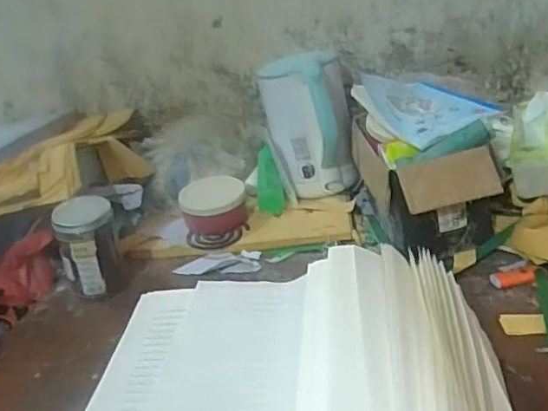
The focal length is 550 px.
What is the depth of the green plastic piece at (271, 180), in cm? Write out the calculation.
Endpoints: (268, 145), (268, 213)
Physical size ≈ 12.3 cm
Size in pixels = 213 - 145 = 68 px
Depth = focal length × physical size / size in pixels = 550 × 12.3 / 68 = 99.5 cm
